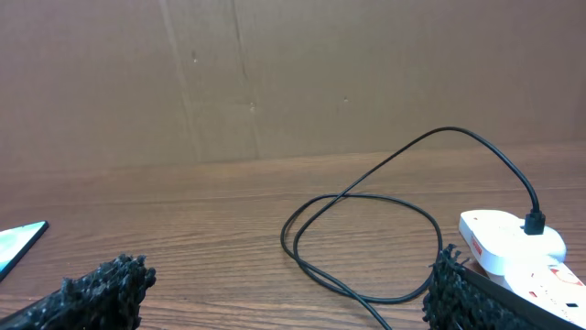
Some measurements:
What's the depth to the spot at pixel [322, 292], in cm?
Approximately 31.5 centimetres.

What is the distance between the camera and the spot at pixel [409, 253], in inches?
13.8 inches or so.

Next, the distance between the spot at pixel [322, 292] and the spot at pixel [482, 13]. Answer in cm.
Roughly 52.1 centimetres in a straight line.

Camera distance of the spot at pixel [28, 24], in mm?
612 millimetres, roughly.

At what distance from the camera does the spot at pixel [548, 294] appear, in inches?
The spot at pixel [548, 294] sits about 9.9 inches away.

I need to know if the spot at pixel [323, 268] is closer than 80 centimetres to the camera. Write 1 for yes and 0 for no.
1

